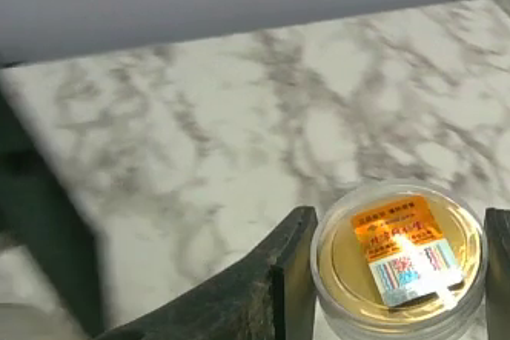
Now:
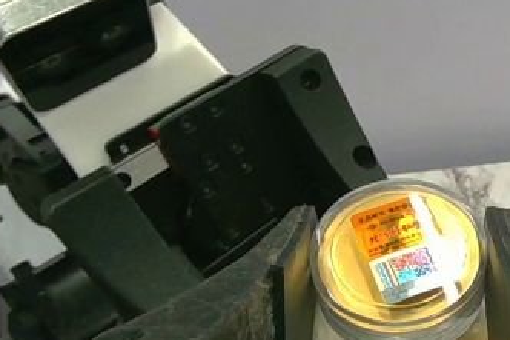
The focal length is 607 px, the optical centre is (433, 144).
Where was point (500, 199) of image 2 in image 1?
[315, 62]
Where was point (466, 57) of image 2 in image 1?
out of view
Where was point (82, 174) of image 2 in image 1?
out of view
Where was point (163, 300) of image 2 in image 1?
moved
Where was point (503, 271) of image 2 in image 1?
on the gripper
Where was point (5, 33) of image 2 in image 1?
out of view
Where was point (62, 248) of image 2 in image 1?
out of view
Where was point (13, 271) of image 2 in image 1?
out of view
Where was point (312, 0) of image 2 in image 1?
out of view
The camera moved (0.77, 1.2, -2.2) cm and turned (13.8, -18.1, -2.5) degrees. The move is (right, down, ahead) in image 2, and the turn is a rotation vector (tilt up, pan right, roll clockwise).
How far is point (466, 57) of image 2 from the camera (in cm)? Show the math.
In image 1: out of view, so can't triangulate
Depth by eye ≈ 77.6 cm
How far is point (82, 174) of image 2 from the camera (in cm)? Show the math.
In image 1: out of view, so can't triangulate
Depth by eye ≈ 19.0 cm
